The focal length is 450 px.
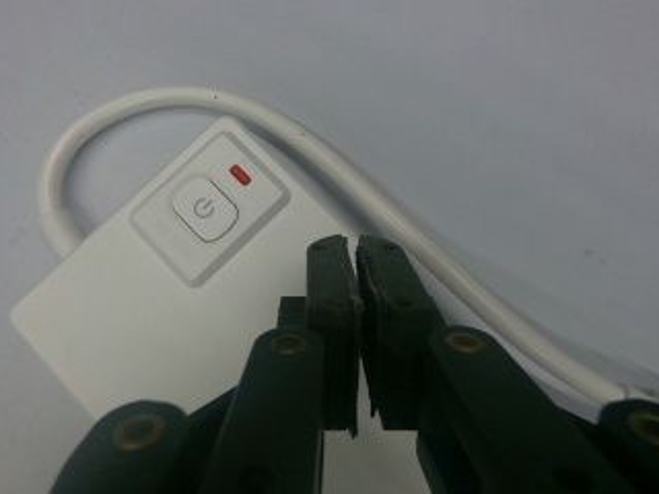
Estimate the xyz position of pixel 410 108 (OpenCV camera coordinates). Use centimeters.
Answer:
(2.8, -4.8, 15.6)

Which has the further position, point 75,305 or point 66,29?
point 66,29

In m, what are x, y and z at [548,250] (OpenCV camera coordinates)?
(0.072, 0.001, 0.150)

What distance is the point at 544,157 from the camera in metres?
0.154

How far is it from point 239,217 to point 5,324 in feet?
0.297

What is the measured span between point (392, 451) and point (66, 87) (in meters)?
0.159

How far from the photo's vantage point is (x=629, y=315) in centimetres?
14.7

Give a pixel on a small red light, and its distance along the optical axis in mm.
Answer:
[241, 175], 124 mm

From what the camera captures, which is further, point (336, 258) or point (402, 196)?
point (402, 196)

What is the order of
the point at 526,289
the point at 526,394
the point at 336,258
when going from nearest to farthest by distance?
the point at 526,394 < the point at 336,258 < the point at 526,289

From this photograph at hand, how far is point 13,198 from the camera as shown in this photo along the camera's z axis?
148mm

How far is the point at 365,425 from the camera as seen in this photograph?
0.100 m

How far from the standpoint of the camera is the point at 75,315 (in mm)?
120

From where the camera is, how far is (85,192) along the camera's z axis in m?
0.148

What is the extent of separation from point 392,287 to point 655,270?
0.118 m

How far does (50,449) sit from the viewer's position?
136 mm

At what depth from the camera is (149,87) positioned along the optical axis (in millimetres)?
156

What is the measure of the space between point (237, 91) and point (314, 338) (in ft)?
0.370
